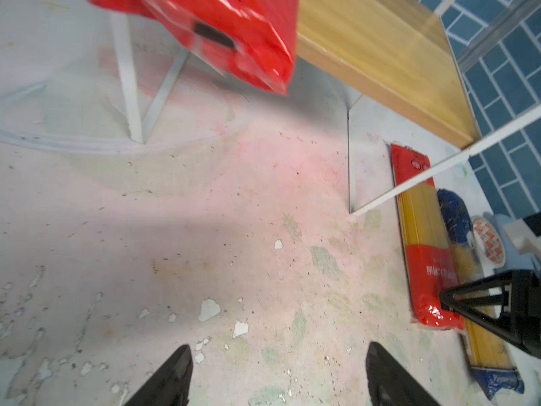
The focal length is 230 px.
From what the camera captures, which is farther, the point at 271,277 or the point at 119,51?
the point at 271,277

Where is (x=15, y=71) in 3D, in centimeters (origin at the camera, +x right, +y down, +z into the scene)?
(-24.8, -12.0, 24.0)

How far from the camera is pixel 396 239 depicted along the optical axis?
342 millimetres

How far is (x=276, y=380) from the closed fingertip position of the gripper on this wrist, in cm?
15.8

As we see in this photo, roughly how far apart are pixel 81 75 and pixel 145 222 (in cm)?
17.3

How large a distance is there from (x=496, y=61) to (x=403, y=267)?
0.570m

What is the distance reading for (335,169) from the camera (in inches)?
13.90

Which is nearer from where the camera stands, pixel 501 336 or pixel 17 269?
pixel 17 269

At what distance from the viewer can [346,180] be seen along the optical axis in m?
0.352

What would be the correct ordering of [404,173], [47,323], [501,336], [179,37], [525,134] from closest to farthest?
1. [179,37]
2. [47,323]
3. [501,336]
4. [404,173]
5. [525,134]

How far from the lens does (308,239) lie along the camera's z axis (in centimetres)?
28.6

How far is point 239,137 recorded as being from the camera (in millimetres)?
309

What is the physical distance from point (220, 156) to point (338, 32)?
173 mm

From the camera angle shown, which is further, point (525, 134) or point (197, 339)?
point (525, 134)

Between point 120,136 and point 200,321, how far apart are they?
0.198 metres

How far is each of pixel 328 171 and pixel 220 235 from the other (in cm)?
19.0

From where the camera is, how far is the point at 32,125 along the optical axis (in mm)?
225

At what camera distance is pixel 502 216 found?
44.0 centimetres

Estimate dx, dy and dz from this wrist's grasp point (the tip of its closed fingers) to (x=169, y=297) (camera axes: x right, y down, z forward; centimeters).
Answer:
(-9.6, 2.5, 11.6)

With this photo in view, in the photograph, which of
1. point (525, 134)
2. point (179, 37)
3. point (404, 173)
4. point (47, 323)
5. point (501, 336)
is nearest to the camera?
point (179, 37)

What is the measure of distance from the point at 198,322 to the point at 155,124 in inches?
8.18

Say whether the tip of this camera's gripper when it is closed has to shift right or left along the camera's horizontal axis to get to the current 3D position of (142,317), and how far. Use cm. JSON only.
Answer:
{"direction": "left", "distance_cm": 11.3}

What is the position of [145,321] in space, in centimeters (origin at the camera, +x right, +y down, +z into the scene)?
(-10.7, 9.5, 19.4)

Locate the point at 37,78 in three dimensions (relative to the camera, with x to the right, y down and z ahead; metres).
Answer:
(-0.233, -0.117, 0.245)

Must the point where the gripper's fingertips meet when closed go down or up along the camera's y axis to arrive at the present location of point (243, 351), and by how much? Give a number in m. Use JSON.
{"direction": "down", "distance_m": 0.076}

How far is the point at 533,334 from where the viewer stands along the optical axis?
7.61 inches

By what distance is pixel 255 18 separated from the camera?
95mm
